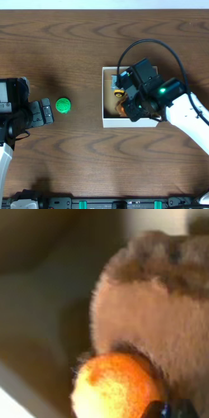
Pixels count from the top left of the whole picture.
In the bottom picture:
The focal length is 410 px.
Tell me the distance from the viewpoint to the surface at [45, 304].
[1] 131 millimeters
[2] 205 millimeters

2

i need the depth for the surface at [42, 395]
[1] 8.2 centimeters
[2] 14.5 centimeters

2

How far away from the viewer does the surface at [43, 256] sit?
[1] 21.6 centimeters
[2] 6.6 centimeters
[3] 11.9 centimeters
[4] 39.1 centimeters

1

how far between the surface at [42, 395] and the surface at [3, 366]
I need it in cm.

1.6 centimeters

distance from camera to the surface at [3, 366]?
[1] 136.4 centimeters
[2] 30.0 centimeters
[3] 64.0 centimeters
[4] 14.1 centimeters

4

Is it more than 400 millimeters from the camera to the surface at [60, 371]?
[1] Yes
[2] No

2

